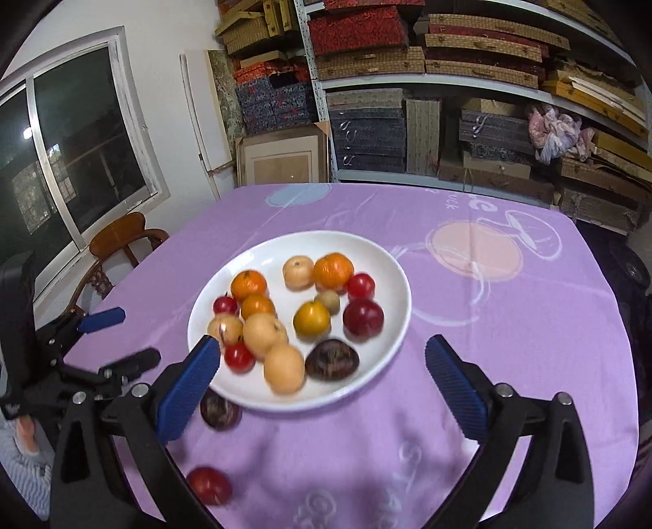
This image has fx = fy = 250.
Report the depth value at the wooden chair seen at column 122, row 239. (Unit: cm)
81.1
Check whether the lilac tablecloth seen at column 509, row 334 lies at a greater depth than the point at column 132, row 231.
nope
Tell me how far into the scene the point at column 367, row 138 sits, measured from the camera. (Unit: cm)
114.9
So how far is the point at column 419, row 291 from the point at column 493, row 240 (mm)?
186
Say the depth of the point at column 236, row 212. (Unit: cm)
58.8
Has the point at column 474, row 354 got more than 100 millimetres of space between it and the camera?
yep
